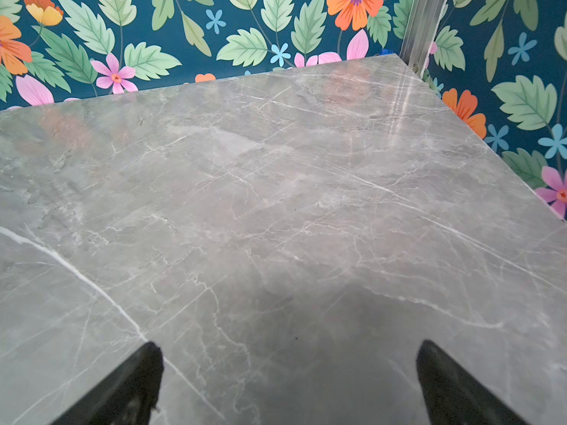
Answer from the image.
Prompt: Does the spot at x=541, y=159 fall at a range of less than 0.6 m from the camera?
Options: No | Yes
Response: Yes

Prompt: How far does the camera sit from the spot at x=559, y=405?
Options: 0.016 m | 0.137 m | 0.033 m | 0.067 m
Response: 0.137 m

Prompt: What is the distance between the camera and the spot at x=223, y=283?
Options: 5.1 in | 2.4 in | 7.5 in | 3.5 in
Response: 7.5 in

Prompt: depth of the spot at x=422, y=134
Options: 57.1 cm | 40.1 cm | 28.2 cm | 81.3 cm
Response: 28.2 cm

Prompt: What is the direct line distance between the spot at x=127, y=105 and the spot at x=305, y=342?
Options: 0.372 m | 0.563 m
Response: 0.372 m

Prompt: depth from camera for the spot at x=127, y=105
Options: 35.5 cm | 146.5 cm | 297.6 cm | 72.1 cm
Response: 35.5 cm

